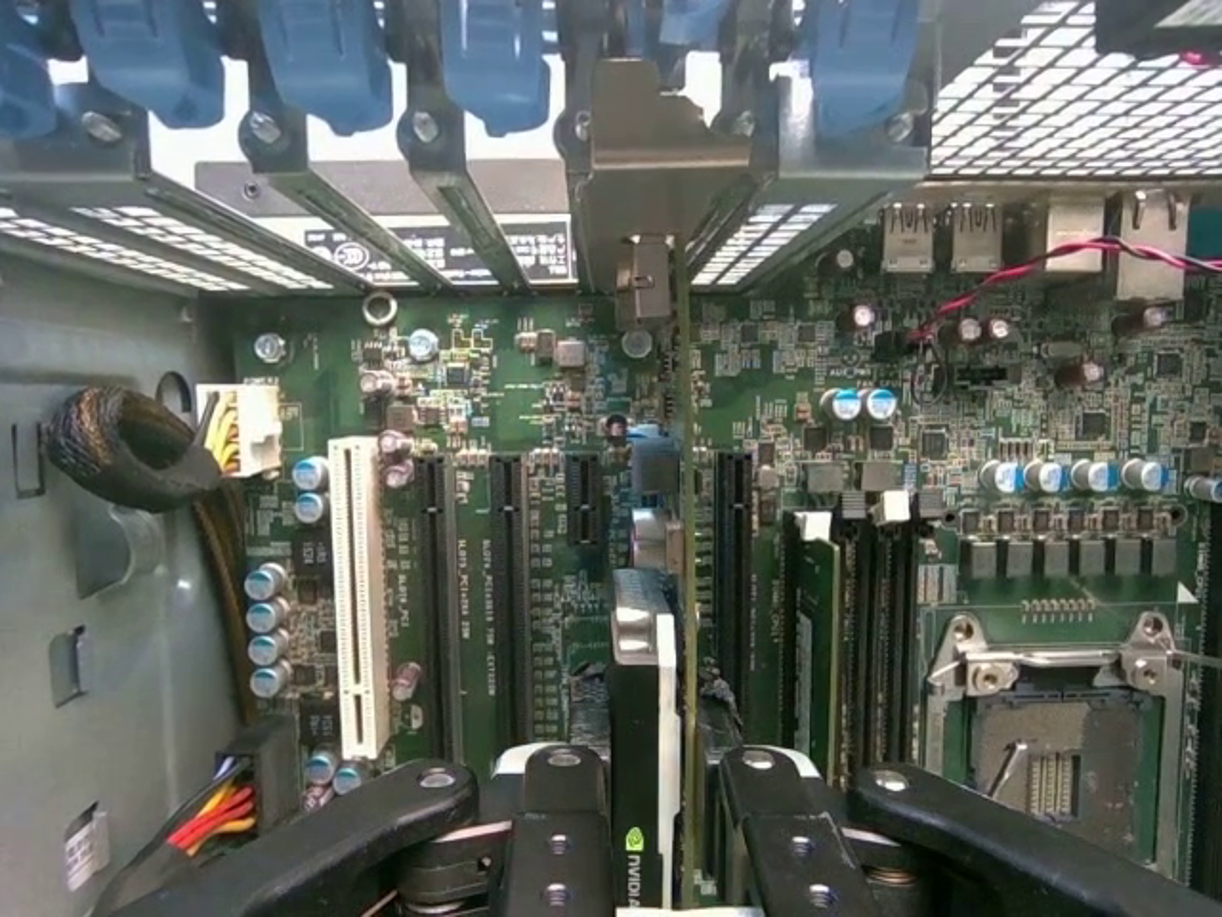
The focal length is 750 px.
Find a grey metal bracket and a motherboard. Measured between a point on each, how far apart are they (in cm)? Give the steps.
Grey metal bracket: pixel (430, 132), depth ≈ 9.5 cm
Motherboard: pixel (948, 539), depth ≈ 21.3 cm
Offset across the image ≈ 13.5 cm
Depth offset = 21.3 − 9.5 = 11.8 cm
Straight-line distance = √(offset across the image² + depth offset²) = √(13.5² + 11.8²) = 17.9 cm
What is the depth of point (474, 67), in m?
0.084
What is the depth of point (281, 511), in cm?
20.7
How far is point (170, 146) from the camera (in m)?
0.096
